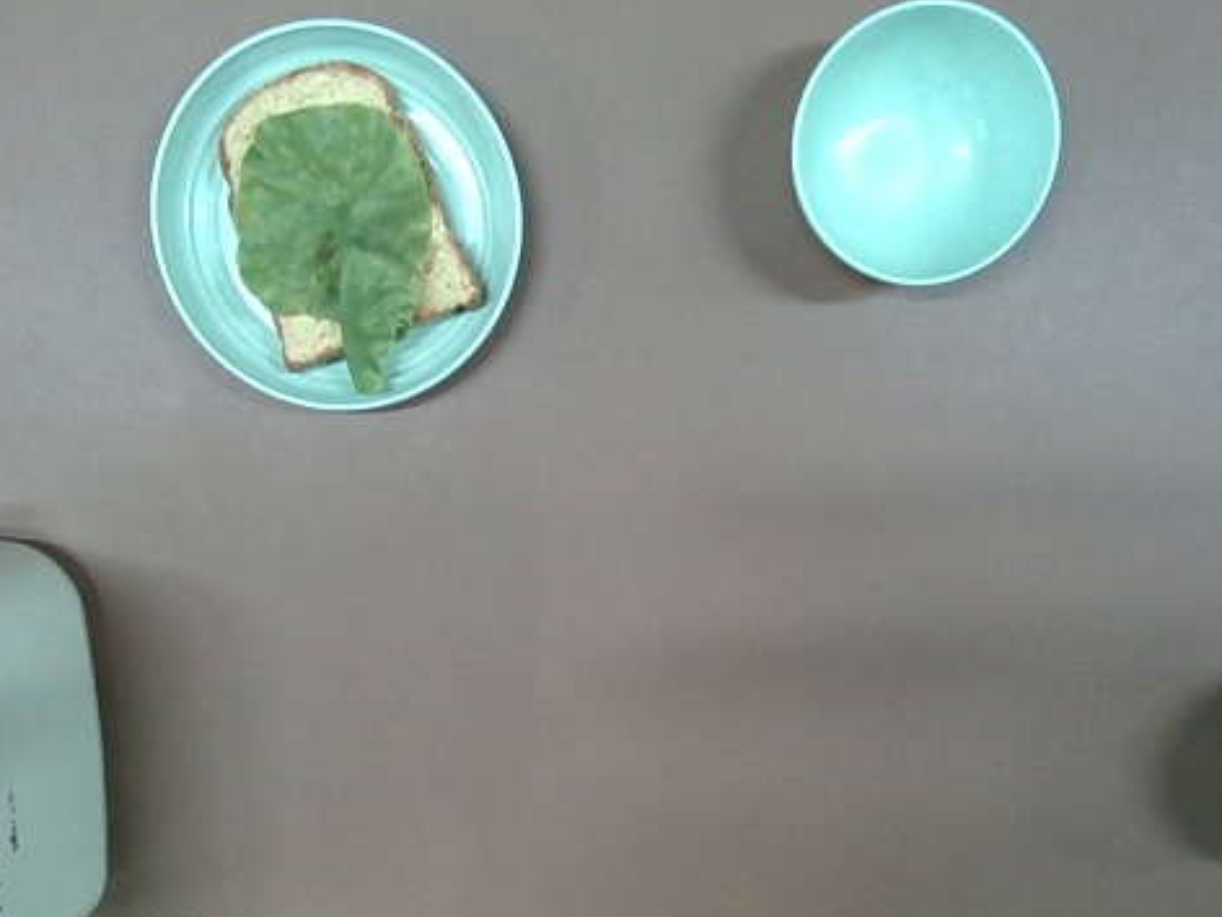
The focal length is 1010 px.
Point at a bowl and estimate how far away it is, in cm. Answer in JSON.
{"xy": [925, 143], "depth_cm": 54.3}
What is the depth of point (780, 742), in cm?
62.6
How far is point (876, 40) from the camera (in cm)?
50.4
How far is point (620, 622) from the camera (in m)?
0.609
